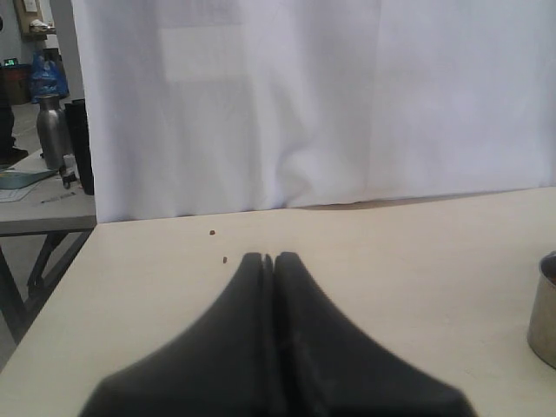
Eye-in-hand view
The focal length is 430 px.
the side table seen at (26, 204) to the bottle seen at (52, 130) dist (inches) = 6.6
the side table seen at (26, 204) observed depth (inches) = 27.5
how much farther pixel (180, 207) is than pixel (149, 290) (inches) = 6.3
z offset the bottle seen at (52, 130) from pixel (114, 317) (inches) = 15.1
